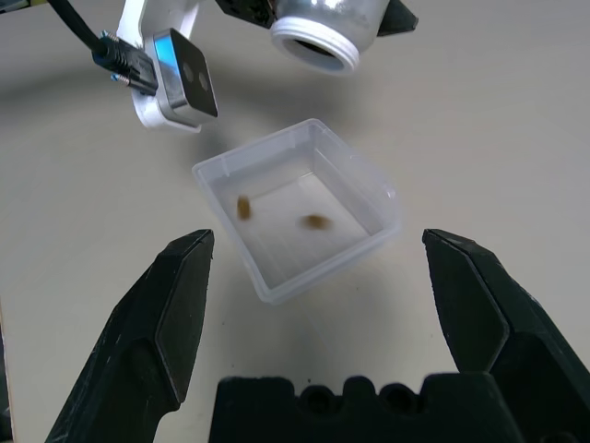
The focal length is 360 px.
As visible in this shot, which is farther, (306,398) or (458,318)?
(458,318)

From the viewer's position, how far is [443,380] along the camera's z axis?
0.06 meters

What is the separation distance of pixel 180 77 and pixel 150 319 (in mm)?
133

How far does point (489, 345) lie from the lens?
8.2cm

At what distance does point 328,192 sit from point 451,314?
18.6 cm

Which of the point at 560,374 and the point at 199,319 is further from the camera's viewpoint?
the point at 199,319

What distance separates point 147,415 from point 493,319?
80 mm

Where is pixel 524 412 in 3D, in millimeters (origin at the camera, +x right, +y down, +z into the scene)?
(49, 40, 75)

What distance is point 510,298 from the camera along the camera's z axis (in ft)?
0.27

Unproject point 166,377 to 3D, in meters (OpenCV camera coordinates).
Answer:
(-0.028, 0.036, 0.082)

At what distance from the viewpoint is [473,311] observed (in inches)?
3.52

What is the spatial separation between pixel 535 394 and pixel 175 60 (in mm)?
185

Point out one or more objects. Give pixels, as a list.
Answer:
- box [304,147]

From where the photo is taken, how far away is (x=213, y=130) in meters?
0.32

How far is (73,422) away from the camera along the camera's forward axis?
0.06 metres

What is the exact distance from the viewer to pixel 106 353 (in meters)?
0.07

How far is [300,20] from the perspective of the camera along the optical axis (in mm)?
173

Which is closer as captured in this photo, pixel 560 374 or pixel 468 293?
pixel 560 374
